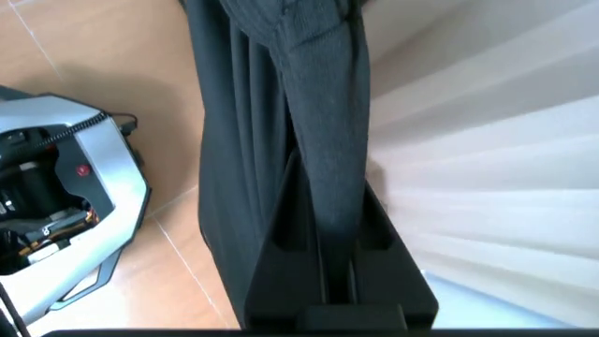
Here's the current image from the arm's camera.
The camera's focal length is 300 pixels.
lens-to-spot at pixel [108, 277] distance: 885 mm
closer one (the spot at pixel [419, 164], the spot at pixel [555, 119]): The spot at pixel [555, 119]
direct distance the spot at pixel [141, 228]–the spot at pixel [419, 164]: 1010 mm
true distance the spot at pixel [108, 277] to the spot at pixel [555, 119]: 1184 mm
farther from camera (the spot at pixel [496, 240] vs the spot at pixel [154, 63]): The spot at pixel [154, 63]
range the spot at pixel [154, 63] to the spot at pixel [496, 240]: 1279 mm
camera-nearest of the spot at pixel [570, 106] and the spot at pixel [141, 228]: The spot at pixel [570, 106]
